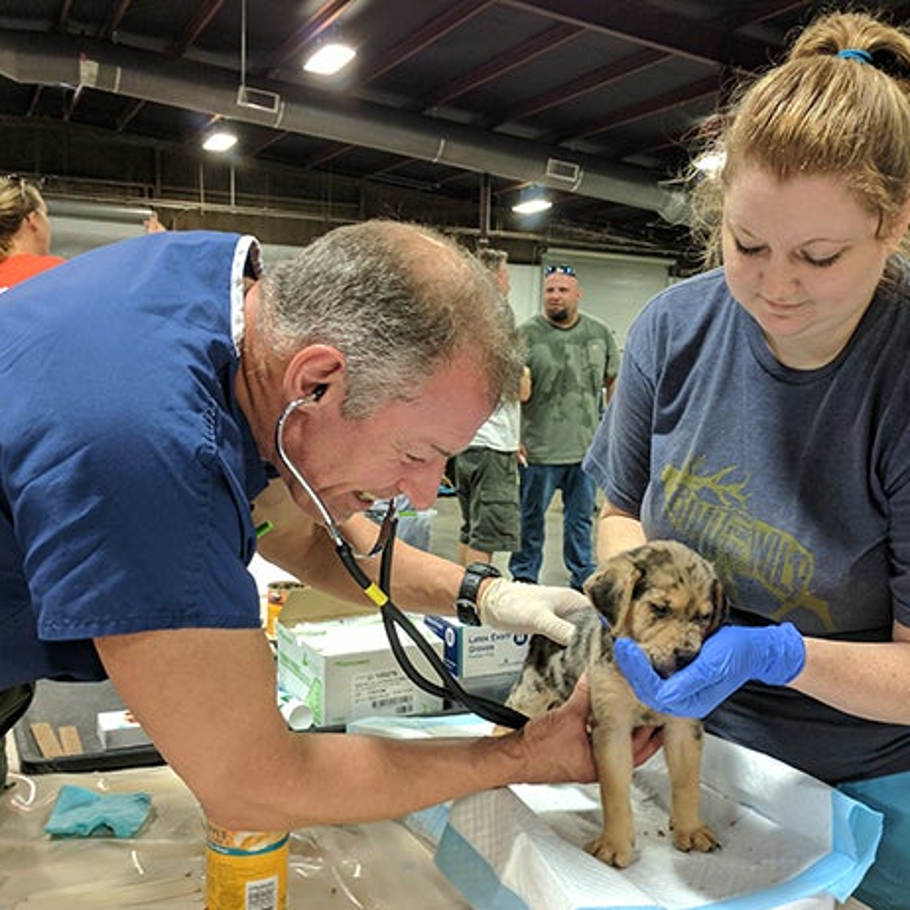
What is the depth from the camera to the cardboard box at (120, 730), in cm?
164.7
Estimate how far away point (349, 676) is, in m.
1.677
